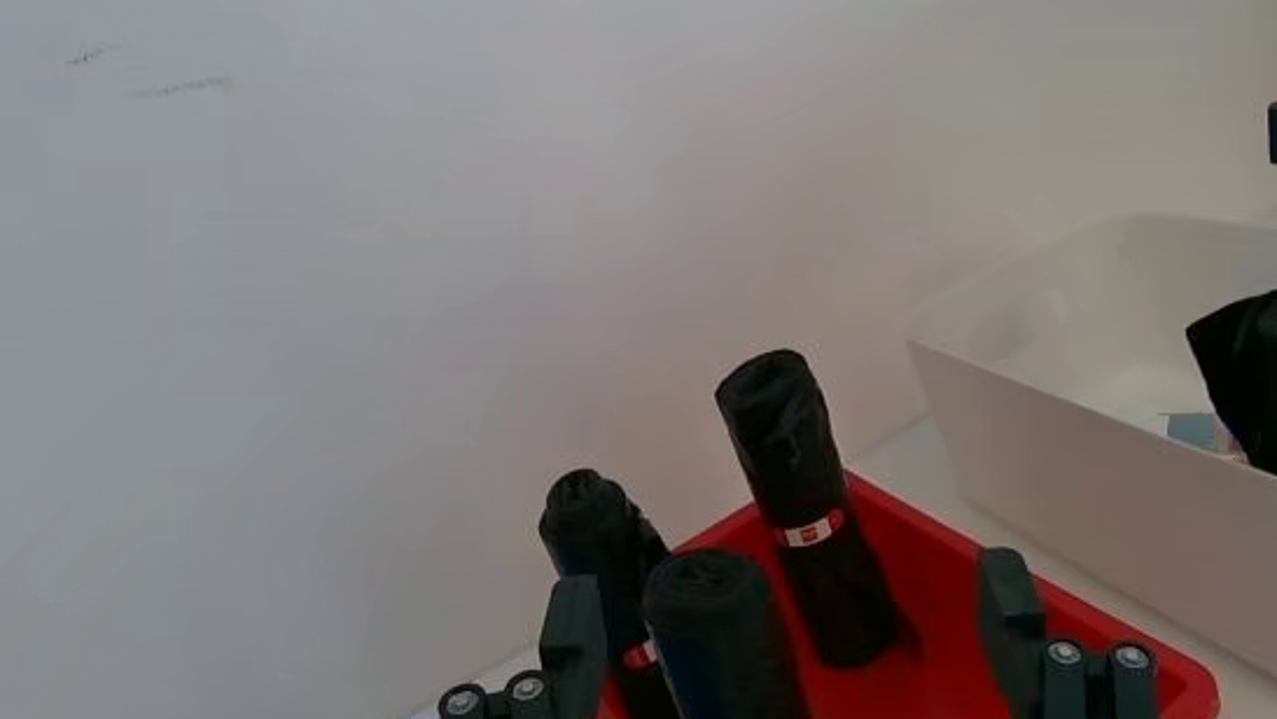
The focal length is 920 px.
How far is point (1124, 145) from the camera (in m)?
0.715
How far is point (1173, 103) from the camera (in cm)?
73.2
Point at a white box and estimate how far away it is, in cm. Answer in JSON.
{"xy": [1056, 363], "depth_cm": 60.1}
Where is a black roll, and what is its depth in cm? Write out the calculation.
Location: (771, 398)
Endpoints: (772, 525), (848, 495)
Size in the image = √((848 − 772)² + (525 − 495)²) = 82 px
True size ≈ 3.8 cm
Distance from the camera = focal length × true size / size in the image = 920 × 3.8 / 82 = 42.6 cm
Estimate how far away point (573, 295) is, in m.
0.522
